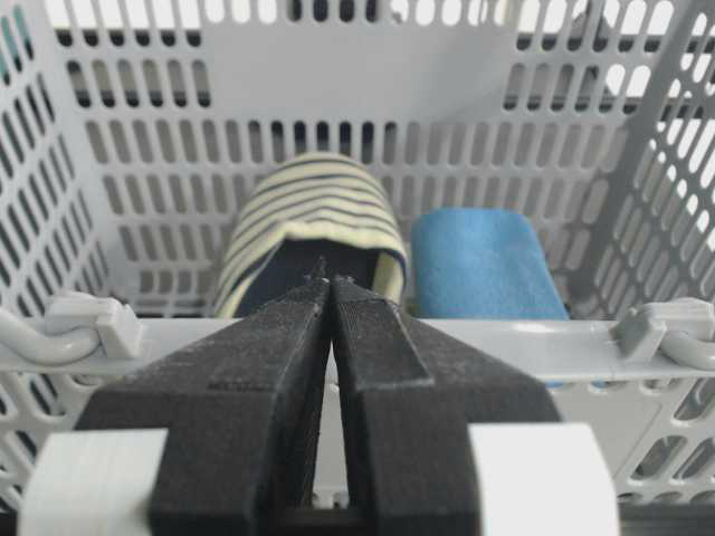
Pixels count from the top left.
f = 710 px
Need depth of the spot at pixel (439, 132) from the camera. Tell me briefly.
Maybe 0.480 m.
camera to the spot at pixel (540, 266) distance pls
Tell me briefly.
About 0.427 m.
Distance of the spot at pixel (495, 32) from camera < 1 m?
yes
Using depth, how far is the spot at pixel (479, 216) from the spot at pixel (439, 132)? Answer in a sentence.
It's about 0.066 m.
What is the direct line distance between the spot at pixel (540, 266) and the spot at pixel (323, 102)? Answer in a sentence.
It comes to 0.172 m.
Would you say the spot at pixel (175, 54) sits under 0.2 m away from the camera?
no
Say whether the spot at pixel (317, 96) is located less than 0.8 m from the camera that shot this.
yes
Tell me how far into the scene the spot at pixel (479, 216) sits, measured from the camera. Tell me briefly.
Depth: 0.459 m.
